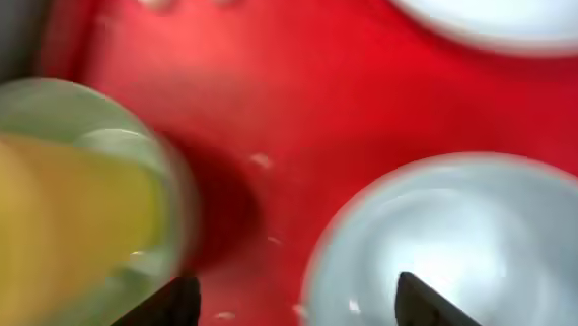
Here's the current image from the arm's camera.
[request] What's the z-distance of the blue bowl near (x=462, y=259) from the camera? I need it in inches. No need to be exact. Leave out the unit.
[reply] 6
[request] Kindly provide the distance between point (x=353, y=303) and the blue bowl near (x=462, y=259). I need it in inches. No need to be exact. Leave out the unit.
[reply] 2
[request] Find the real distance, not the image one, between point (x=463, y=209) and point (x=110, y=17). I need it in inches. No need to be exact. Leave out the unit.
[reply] 8
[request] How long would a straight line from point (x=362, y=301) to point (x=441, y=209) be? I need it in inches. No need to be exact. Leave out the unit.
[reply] 2
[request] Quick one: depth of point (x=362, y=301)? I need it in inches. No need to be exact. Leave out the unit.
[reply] 6
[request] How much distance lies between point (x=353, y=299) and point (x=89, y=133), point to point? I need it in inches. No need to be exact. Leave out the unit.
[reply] 6
